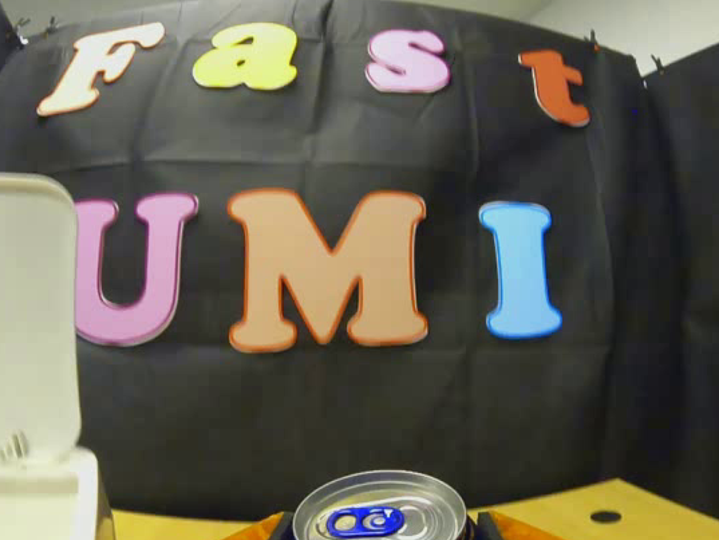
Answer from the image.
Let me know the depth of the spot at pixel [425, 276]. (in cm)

66.8cm

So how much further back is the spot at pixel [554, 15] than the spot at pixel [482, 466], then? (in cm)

95.4cm

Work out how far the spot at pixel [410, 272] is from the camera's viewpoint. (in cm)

66.6cm

